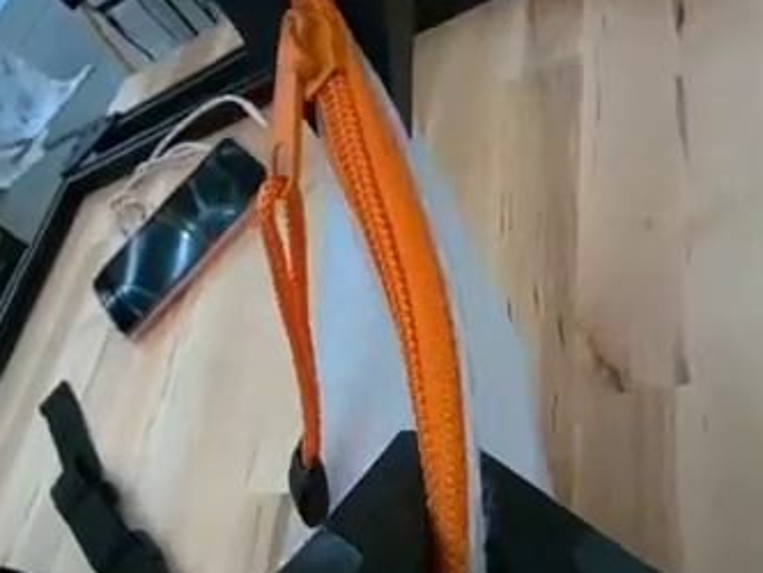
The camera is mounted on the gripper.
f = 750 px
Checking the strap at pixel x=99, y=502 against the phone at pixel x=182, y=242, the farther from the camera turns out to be the phone.
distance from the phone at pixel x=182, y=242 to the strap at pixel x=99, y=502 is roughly 18 centimeters
